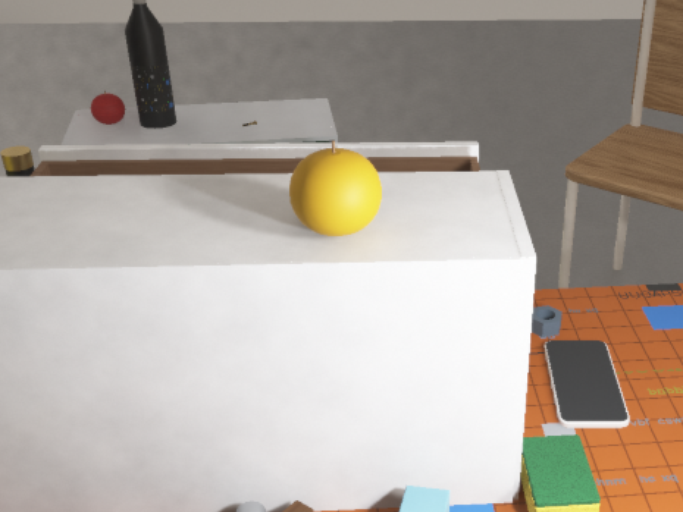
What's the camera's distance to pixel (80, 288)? about 74.3 centimeters
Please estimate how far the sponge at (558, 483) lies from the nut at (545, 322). about 30.4 centimeters
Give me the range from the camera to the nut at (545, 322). about 108.0 centimeters
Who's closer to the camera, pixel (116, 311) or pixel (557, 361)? pixel (116, 311)
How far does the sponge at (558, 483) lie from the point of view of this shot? about 81.1 centimeters
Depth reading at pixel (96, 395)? about 79.3 centimeters
